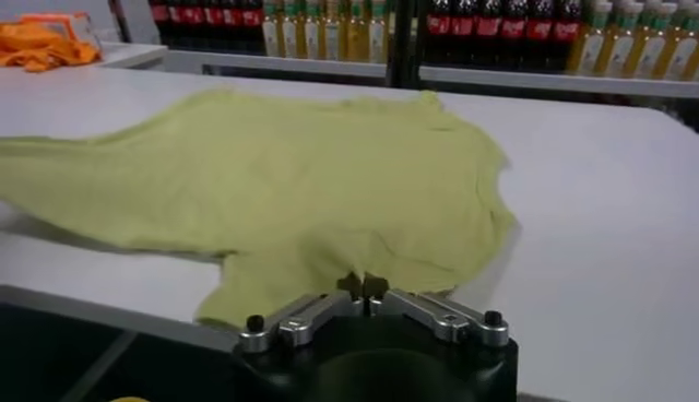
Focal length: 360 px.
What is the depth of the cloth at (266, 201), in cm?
38.8
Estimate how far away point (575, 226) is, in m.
0.353
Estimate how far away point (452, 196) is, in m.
0.378
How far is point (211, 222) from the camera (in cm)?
33.6
